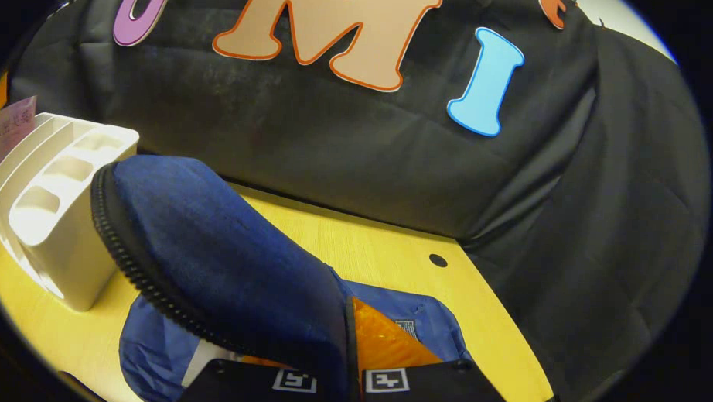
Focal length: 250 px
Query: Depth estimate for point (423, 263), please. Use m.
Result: 0.536 m.
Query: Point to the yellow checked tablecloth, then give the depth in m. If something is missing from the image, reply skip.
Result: skip
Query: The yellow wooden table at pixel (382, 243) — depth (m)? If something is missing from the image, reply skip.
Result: Its depth is about 0.553 m.
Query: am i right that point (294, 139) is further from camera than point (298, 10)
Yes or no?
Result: Yes
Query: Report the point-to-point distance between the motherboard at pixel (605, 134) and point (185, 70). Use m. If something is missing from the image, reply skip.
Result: skip
